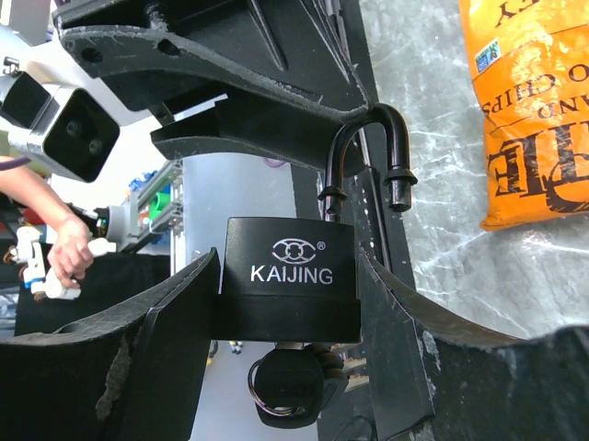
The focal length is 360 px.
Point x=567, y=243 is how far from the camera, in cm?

That's 26.1 cm.

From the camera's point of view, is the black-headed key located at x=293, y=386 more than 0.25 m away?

nope

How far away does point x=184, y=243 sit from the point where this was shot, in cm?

Roughly 78.7 cm.

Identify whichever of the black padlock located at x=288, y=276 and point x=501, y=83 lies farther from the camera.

The farther one is point x=501, y=83.

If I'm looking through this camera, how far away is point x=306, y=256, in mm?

Its depth is about 137 mm.

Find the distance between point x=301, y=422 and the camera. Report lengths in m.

0.144 m from the camera.

